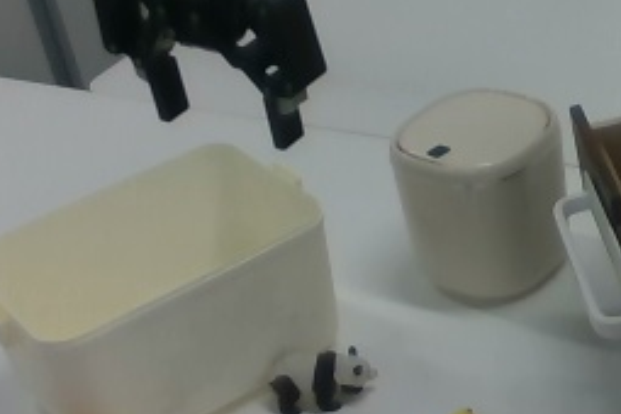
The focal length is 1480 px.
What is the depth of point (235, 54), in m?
0.842
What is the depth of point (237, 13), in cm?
83.3
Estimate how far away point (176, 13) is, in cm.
85.6
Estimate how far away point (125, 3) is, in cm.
89.0
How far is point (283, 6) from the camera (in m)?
0.821
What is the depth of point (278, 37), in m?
0.823
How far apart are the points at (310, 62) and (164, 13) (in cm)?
8.8
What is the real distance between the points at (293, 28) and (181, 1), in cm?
7.2
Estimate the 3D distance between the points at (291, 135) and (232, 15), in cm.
8.0
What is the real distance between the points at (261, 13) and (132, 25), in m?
0.136
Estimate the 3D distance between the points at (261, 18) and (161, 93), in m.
0.124
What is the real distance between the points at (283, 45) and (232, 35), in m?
0.041
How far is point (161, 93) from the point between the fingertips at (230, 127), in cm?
4.8
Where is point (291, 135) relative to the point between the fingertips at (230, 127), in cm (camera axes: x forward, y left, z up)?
-3.6, -4.3, -0.7
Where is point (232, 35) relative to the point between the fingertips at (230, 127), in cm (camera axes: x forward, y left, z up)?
-6.2, -1.4, 4.8
